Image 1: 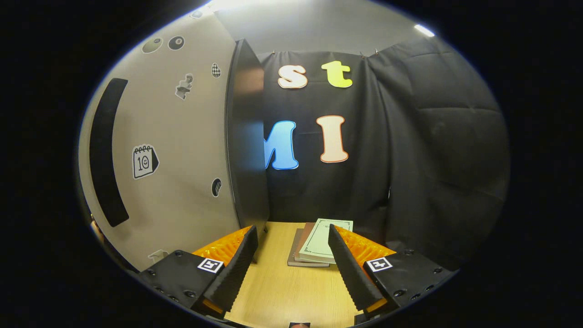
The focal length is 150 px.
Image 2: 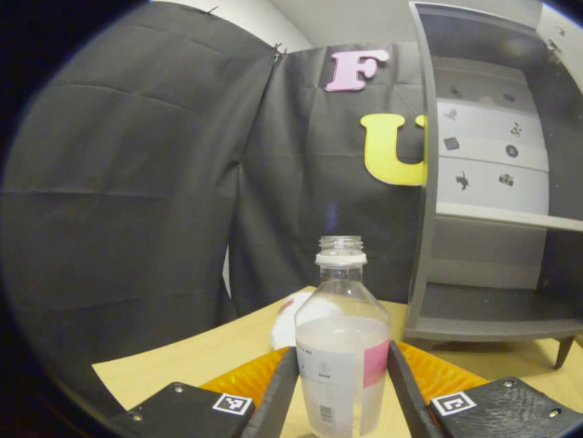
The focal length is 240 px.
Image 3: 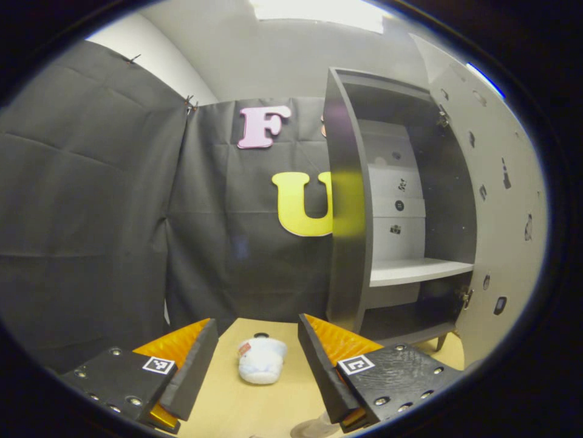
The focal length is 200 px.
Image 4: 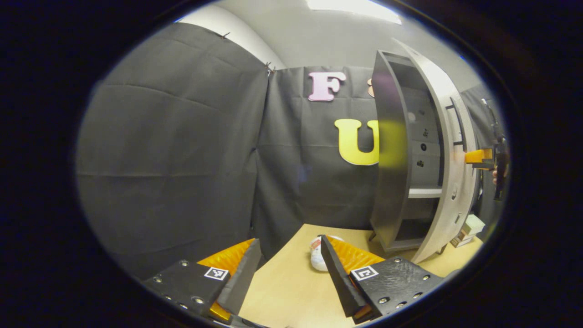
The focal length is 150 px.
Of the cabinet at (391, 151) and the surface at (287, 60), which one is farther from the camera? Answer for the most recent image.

The surface at (287, 60).

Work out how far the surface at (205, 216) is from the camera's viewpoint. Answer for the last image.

Roughly 613 millimeters.

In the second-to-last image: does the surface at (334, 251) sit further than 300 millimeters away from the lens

Yes.

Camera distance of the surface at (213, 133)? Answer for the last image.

Roughly 675 millimeters.

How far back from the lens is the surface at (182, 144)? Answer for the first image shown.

Roughly 183 millimeters.

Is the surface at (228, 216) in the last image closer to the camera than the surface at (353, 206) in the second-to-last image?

No.

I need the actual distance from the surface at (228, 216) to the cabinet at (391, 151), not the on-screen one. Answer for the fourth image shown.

Roughly 902 millimeters.

